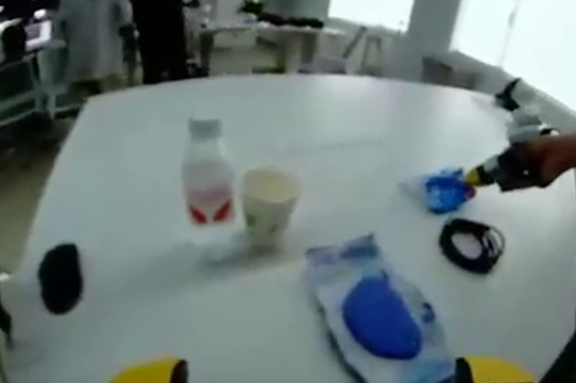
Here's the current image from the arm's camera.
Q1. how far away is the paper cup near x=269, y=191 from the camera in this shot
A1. Its depth is about 13.8 in.

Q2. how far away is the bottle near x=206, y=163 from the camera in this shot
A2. Its depth is about 11.0 in.

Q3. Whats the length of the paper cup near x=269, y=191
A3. Estimated 4.0 in.

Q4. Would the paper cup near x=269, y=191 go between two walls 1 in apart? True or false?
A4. false

